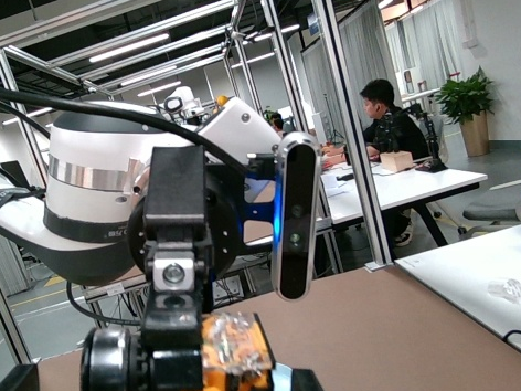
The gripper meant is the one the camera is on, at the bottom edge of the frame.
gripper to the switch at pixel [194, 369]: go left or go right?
Hmm, right.
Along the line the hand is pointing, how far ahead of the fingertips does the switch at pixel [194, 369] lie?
Roughly 2.5 centimeters ahead of the tips.
